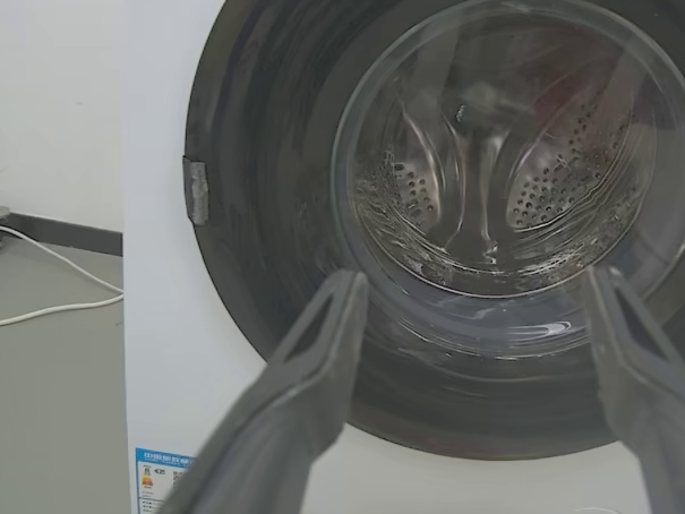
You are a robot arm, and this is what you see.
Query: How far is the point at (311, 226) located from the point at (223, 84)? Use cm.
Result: Just about 12.6 centimetres.
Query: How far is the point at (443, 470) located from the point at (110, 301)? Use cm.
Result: Just about 71.9 centimetres.
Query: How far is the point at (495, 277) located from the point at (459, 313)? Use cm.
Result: Just about 4.9 centimetres.
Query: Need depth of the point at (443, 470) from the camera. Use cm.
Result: I'd estimate 57.5 centimetres.
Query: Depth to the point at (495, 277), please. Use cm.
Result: 52.8 centimetres from the camera.
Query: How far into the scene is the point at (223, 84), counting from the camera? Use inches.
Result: Close to 16.1 inches.
